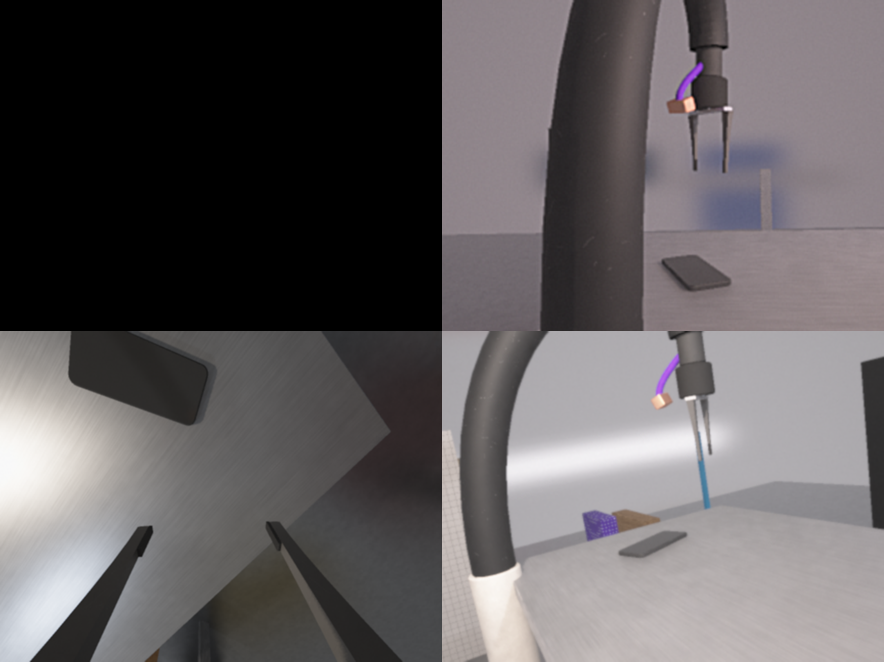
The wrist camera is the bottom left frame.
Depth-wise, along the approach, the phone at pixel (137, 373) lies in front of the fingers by 147 millimetres.
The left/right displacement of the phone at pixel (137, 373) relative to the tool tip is 76 millimetres left.
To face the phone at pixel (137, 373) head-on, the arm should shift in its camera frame up.
